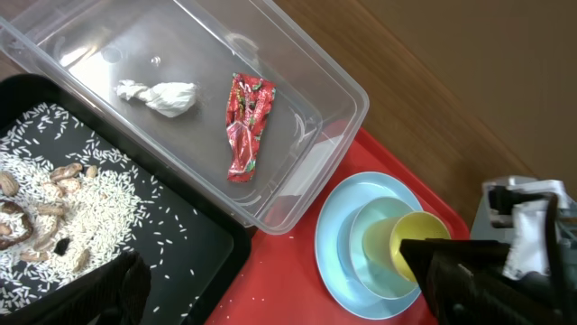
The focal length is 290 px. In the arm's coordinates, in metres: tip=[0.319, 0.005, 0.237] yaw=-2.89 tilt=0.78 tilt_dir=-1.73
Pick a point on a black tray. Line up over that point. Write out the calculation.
Black tray: pixel (213, 252)
Going straight down, the gripper lands at: (202, 244)
Offset right in the picture ≈ 0.011 m
Offset up in the picture ≈ -0.008 m
Picture right, in the arm's axes = (cos(yaw), sin(yaw)) = (cos(-2.89), sin(-2.89)) = (-0.969, -0.249)
Picture up, in the arm's axes = (-sin(yaw), cos(yaw)) = (0.249, -0.969)
Move = offset right × picture right + offset up × picture up = 0.011 × (-0.969, -0.249) + (-0.008) × (0.249, -0.969) = (-0.013, 0.005) m
New position = tip + move = (0.319, 0.005) + (-0.013, 0.005) = (0.306, 0.010) m
Length of the move = √((-0.013)² + 0.005²) = 0.014 m
Already lined up (within 0.02 m)? 0.014 < 0.02, so yes
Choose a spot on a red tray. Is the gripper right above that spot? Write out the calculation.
Red tray: pixel (277, 293)
Going straight down, the gripper lands at: (202, 244)
Offset right in the picture ≈ 0.087 m
Offset up in the picture ≈ -0.055 m
Picture right, in the arm's axes = (cos(yaw), sin(yaw)) = (cos(-2.89), sin(-2.89)) = (-0.969, -0.249)
Picture up, in the arm's axes = (-sin(yaw), cos(yaw)) = (0.249, -0.969)
Move = offset right × picture right + offset up × picture up = 0.087 × (-0.969, -0.249) + (-0.055) × (0.249, -0.969) = (-0.098, 0.032) m
New position = tip + move = (0.319, 0.005) + (-0.098, 0.032) = (0.221, 0.037) m
Length of the move = √((-0.098)² + 0.032²) = 0.103 m
Lined up (within 0.02 m)? 0.103 ≥ 0.02, so no
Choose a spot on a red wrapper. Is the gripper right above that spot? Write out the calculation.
Red wrapper: pixel (251, 97)
Going straight down, the gripper lands at: (202, 244)
Offset right in the picture ≈ 0.042 m
Offset up in the picture ≈ 0.174 m
Picture right, in the arm's axes = (cos(yaw), sin(yaw)) = (cos(-2.89), sin(-2.89)) = (-0.969, -0.249)
Picture up, in the arm's axes = (-sin(yaw), cos(yaw)) = (0.249, -0.969)
Move = offset right × picture right + offset up × picture up = 0.042 × (-0.969, -0.249) + 0.174 × (0.249, -0.969) = (0.003, -0.179) m
New position = tip + move = (0.319, 0.005) + (0.003, -0.179) = (0.322, -0.174) m
Length of the move = √(0.003² + (-0.179)²) = 0.179 m
Lined up (within 0.02 m)? 0.179 ≥ 0.02, so no
